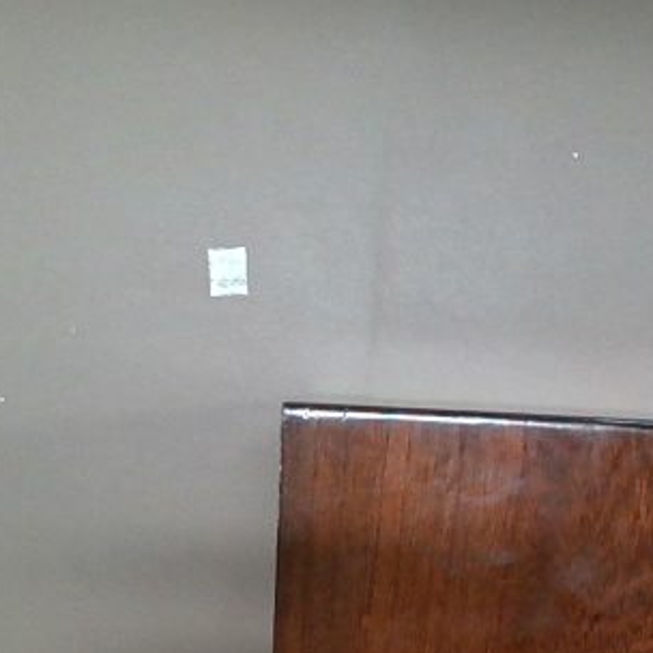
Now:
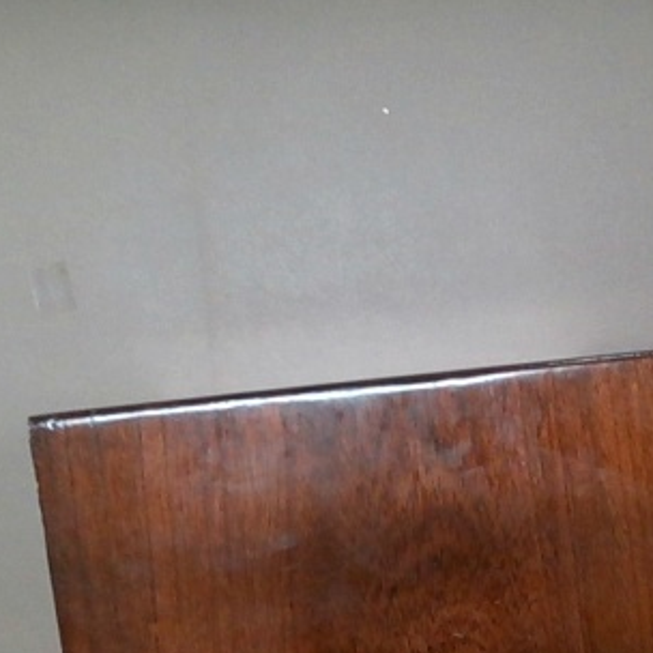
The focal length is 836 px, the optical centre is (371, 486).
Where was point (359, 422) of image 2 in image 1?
[594, 456]
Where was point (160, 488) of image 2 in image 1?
[396, 489]
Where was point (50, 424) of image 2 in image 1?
[304, 413]
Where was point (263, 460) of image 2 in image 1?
[498, 478]
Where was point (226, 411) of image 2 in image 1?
[473, 426]
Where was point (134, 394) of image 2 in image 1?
[289, 384]
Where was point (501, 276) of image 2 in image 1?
out of view
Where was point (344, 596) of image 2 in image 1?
[550, 616]
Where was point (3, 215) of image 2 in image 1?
[192, 194]
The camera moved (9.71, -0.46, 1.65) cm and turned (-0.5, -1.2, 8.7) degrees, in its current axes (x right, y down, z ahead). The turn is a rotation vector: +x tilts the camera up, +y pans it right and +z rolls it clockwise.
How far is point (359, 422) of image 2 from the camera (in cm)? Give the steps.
Same point in image 1: (594, 456)
Lens distortion: small
With the camera's turn undone = (594, 456) rotated by (0.5, 1.2, -8.7) degrees = (605, 414)
Shift in x = 605 - 359 = 246 px
Pixels from centre = 605 - 371 = 234 px
Depth = (focal length · move right - pixels from centre · move ahead) / shift = (836 · 9.71 - 234 · 1.65) / 246 = (8117.56 - 386.1) / 246 = 7731.46 / 246 = 31.4 cm
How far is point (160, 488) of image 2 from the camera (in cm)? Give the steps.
Same point in image 1: (396, 489)
Lens distortion: small
With the camera's turn undone = (396, 489) rotated by (0.5, 1.2, -8.7) degrees = (413, 477)
Shift in x = 413 - 160 = 253 px
Pixels from centre = 413 - 371 = 42 px
Depth = (focal length · move right - pixels from centre · move ahead) / shift = (836 · 9.71 - 42 · 1.65) / 253 = (8117.56 - 69.3) / 253 = 8048.26 / 253 = 31.8 cm
